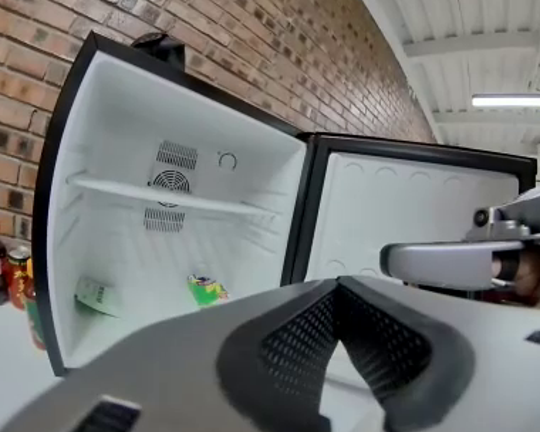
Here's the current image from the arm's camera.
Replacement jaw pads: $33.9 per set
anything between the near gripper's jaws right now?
No, nothing
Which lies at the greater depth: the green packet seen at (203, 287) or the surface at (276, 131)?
The green packet seen at (203, 287)
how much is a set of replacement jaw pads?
$33.9
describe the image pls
A wrist camera view over black gripper jaws shows an open, mostly empty fridge with a couple of small items inside, next to a brick wall.
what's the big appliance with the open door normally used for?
Keeping food and drinks cold
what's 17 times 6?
102
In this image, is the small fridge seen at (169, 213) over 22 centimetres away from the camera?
Yes
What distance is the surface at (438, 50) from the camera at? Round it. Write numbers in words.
One hundred twenty-one centimetres
